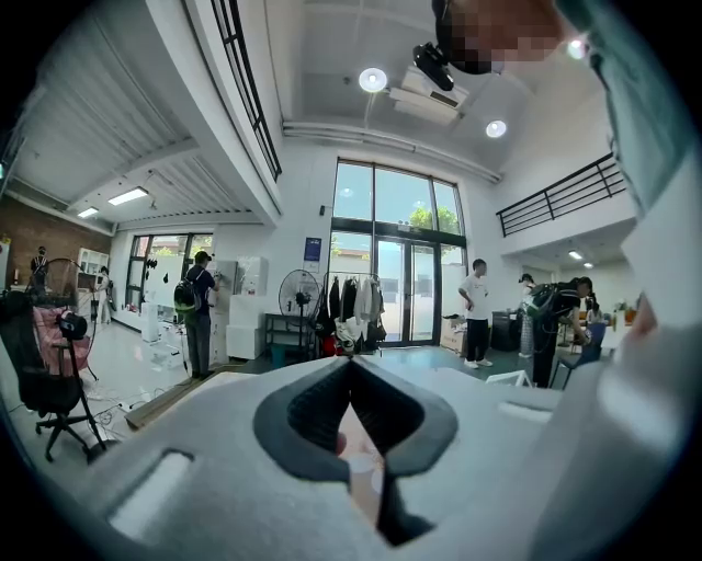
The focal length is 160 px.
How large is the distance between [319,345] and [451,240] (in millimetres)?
3805

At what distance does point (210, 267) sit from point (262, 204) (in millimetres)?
1418

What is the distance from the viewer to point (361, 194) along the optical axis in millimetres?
3535

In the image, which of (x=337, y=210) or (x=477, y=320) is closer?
(x=477, y=320)

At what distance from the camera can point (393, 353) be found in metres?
2.917

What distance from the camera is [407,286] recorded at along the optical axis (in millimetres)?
3462

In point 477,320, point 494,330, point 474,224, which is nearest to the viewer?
point 477,320

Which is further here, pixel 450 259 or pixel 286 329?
pixel 450 259

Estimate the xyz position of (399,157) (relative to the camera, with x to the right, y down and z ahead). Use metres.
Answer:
(1.238, -2.998, 3.491)

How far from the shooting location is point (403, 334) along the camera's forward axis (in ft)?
10.925

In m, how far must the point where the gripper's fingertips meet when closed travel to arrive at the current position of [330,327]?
2.753

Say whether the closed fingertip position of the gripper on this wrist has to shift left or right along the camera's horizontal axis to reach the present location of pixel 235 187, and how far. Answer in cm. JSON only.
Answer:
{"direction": "left", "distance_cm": 147.4}

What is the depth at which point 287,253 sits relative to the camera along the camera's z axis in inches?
114.48

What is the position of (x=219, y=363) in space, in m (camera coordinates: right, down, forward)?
(-2.183, 1.451, 2.155)

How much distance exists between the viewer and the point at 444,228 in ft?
12.327

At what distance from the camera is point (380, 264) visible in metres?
3.453

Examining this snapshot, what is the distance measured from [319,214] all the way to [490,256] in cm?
439.0

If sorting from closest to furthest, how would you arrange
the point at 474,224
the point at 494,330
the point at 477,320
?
the point at 477,320 < the point at 494,330 < the point at 474,224

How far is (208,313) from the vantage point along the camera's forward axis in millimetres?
1855

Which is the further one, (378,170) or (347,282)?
(378,170)

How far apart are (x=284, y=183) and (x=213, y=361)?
362.3cm

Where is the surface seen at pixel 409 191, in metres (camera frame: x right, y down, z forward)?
(1.500, -2.171, 3.751)

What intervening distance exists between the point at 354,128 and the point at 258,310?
4100 mm

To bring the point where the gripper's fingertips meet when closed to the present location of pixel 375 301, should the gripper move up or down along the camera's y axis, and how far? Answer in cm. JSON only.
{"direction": "down", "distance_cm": 37.0}

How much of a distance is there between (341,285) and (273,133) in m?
3.407

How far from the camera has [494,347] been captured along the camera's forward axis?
279.5 cm

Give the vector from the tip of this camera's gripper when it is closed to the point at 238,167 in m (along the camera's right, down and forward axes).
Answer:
(-1.204, -1.238, 1.265)
